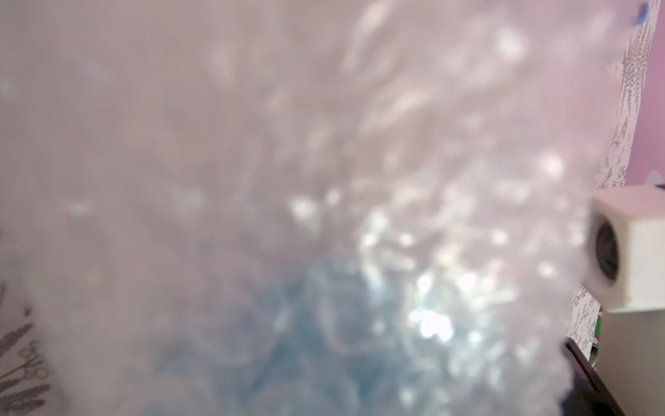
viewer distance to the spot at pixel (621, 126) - 36.1 centimeters
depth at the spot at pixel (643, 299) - 8.1 centimeters
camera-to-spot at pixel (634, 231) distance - 8.3 centimeters
